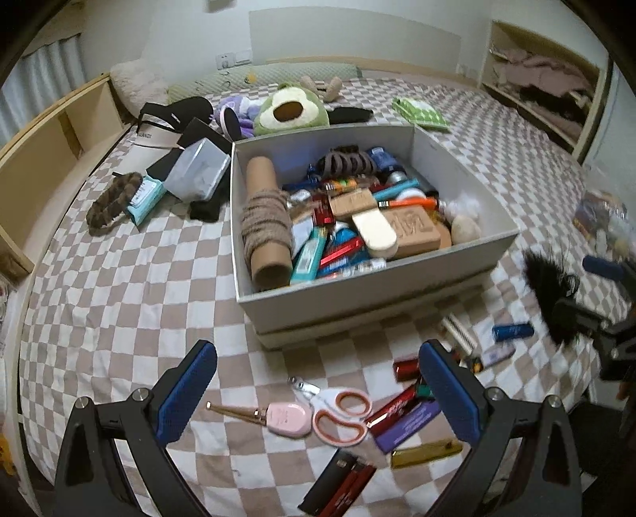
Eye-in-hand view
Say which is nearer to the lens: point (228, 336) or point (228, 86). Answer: Point (228, 336)
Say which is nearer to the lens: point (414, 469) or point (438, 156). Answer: Point (414, 469)
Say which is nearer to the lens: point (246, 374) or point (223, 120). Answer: Point (246, 374)
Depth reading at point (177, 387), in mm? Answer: 73 mm
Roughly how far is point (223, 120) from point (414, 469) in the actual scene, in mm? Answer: 643 mm
